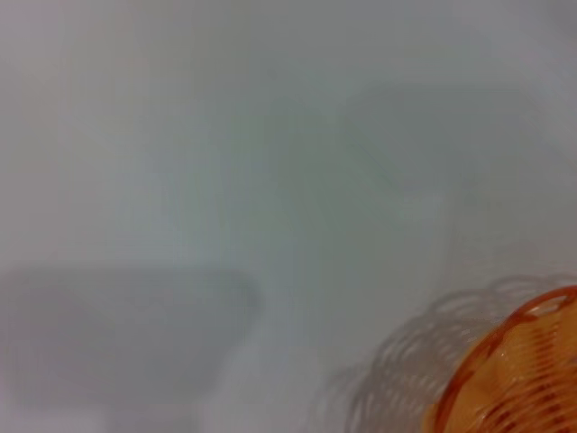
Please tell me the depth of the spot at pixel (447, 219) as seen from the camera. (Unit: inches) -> About 9.3 in
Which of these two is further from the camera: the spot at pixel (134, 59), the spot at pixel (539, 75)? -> The spot at pixel (539, 75)
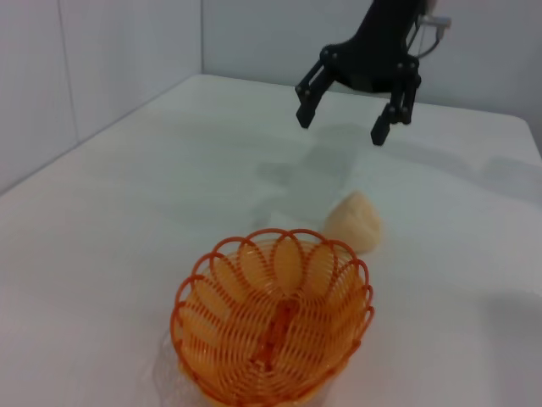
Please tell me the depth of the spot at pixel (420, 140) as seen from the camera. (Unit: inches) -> About 28.2 in
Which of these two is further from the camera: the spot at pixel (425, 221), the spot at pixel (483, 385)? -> The spot at pixel (425, 221)
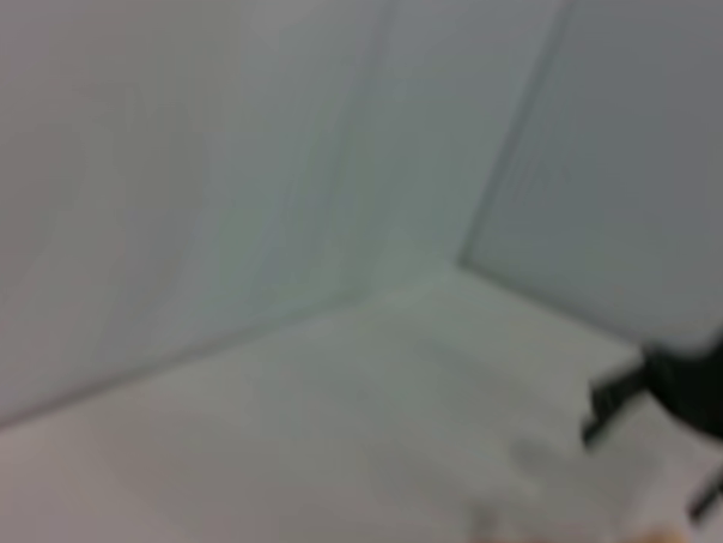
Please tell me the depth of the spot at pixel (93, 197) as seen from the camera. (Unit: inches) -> About 15.6 in
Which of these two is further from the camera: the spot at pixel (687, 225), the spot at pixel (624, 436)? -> The spot at pixel (687, 225)
